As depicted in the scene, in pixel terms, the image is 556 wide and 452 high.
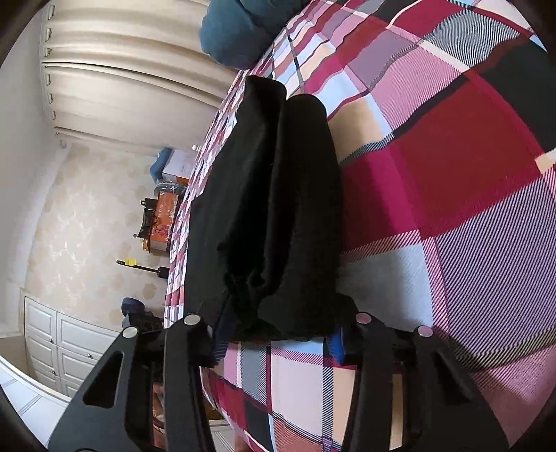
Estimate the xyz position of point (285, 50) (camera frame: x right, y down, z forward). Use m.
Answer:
(0.016, -0.371, 0.347)

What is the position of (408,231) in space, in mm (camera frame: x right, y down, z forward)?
(61, 3, 88)

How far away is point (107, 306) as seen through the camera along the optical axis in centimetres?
146.1

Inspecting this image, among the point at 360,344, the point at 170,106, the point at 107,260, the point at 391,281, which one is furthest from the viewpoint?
the point at 107,260

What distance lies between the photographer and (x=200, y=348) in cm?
6.6

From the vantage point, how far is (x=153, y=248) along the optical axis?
6.132 ft

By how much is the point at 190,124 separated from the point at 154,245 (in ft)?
3.851

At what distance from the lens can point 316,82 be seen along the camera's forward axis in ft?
0.663

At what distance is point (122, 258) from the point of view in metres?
1.696

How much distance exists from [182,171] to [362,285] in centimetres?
212.1

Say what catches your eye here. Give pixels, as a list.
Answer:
- pants (271,209)

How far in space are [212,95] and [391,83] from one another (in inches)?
61.92

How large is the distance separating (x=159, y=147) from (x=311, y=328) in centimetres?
228.3

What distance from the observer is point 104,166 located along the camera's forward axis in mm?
1762

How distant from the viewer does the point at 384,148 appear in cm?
11.0

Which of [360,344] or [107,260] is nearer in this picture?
[360,344]

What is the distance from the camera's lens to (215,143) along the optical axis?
69.8cm

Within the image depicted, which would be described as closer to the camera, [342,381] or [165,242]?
[342,381]
